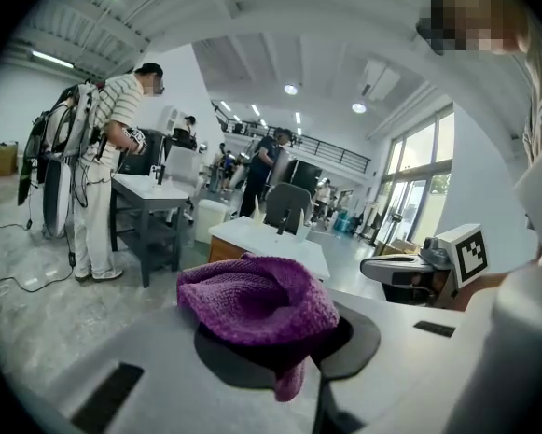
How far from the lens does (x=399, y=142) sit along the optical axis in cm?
395.6

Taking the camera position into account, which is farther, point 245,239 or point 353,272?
point 353,272

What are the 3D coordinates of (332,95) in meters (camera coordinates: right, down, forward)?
(2.653, -5.370, 4.784)

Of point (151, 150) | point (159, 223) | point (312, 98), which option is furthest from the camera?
point (312, 98)

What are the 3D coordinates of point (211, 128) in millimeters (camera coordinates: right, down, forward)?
(-2130, -3119, 4352)

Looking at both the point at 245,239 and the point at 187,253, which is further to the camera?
the point at 187,253

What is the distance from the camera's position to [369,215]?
475.9 cm

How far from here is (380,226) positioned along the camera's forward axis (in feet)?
13.08

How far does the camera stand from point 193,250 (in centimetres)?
126.5

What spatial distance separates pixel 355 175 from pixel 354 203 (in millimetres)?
1314

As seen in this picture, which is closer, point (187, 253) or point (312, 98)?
point (187, 253)

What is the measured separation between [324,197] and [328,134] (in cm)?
311.9

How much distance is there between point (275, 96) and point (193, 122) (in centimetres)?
488.0

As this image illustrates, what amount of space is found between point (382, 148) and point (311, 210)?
6388 mm

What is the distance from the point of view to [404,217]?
3014 millimetres

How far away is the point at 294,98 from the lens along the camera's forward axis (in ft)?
17.47

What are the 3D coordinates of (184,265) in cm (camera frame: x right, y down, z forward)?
(-89.3, 49.7, 130.3)

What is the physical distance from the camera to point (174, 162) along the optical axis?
1602mm

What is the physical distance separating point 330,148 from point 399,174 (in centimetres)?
325.7

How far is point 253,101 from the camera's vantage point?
5.67 m

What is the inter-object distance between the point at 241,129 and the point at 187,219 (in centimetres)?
632.8

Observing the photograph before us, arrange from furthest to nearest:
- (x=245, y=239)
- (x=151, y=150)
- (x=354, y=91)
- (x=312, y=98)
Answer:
1. (x=312, y=98)
2. (x=354, y=91)
3. (x=151, y=150)
4. (x=245, y=239)

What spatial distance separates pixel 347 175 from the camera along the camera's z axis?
5.77 metres
